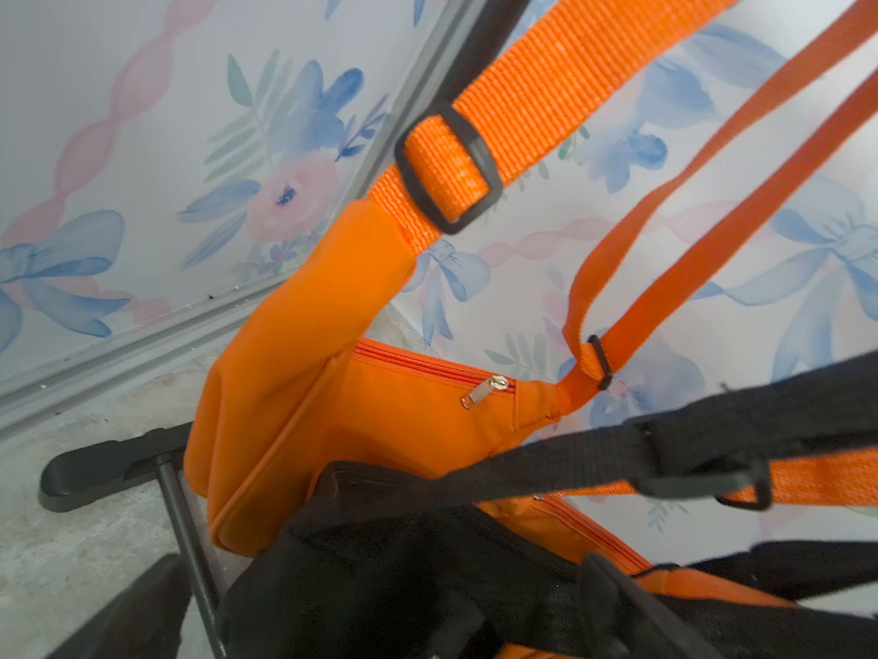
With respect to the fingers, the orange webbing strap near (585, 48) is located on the right.
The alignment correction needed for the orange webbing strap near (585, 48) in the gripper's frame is 41 mm to the right and 100 mm up.
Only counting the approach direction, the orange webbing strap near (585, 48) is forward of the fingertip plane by 38 mm.
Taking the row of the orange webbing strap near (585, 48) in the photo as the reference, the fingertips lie below it.
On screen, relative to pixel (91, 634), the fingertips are higher.
